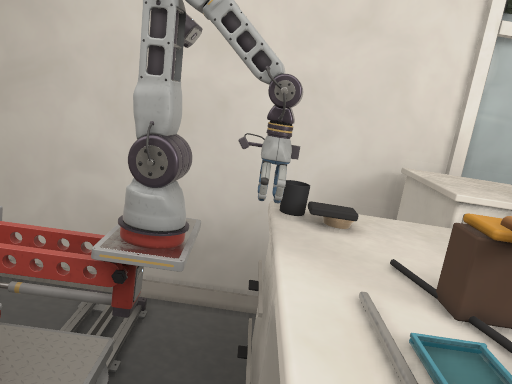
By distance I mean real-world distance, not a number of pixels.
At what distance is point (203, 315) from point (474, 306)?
5.222ft

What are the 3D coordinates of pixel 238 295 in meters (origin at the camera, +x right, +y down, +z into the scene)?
(-0.090, 0.531, 2.258)

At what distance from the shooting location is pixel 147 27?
97.5 cm

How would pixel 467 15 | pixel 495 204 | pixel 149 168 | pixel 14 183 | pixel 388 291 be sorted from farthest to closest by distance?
pixel 14 183, pixel 467 15, pixel 495 204, pixel 149 168, pixel 388 291

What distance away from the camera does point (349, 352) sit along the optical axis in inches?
24.90

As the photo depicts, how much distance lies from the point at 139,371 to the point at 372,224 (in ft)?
3.425

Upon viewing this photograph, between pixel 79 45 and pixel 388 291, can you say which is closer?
pixel 388 291

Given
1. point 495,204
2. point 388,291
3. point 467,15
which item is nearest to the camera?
point 388,291

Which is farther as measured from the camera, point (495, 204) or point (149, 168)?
point (495, 204)

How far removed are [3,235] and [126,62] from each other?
112.7cm

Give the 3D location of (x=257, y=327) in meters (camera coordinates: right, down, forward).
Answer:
(0.005, 0.439, 1.428)

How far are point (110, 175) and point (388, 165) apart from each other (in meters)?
1.354

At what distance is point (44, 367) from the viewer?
47.37 inches

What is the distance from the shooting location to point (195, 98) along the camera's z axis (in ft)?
6.798

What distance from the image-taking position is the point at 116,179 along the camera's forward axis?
2156 mm

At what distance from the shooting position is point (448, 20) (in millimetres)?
1991

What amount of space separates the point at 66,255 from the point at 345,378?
73.4 cm

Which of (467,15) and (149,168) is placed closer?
(149,168)

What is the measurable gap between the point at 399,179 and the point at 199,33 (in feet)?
4.344

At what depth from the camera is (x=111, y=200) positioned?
217.9 centimetres

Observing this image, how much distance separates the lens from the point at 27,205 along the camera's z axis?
7.176 ft

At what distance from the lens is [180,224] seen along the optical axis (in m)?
1.072

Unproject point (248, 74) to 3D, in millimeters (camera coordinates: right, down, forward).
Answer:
(-35, -546, 2047)
